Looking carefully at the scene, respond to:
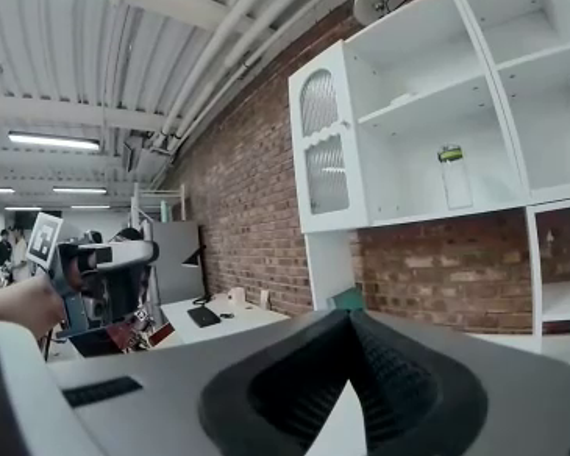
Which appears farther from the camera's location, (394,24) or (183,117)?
(183,117)

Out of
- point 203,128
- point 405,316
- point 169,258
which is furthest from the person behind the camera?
point 203,128

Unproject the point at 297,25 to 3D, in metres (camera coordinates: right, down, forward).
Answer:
(0.012, -1.303, 1.227)

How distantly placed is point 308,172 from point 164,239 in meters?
2.167

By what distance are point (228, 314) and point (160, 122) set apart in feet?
8.996

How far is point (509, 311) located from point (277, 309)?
4.543 ft

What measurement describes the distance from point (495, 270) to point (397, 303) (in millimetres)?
428

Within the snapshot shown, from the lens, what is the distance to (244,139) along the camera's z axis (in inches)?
74.64

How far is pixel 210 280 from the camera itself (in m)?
2.710

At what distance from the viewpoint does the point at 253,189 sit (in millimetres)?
1793

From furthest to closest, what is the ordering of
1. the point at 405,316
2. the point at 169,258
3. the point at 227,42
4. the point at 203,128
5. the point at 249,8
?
the point at 203,128
the point at 169,258
the point at 227,42
the point at 249,8
the point at 405,316

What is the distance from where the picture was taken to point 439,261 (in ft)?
2.471

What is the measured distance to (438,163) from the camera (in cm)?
65.3

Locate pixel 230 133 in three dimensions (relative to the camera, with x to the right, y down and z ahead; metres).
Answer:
(-0.532, -0.856, 2.121)

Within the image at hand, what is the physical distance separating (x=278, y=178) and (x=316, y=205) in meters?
0.777

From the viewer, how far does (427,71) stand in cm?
63.0

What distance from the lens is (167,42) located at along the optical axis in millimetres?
1703

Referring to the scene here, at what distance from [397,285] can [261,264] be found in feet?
3.514

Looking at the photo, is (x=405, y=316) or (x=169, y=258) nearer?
(x=405, y=316)

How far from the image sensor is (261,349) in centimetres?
7.4

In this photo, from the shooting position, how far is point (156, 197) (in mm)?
3028

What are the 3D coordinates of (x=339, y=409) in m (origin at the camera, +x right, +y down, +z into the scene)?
(0.126, 0.522, 0.588)

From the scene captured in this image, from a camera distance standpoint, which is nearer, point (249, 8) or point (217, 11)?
point (249, 8)
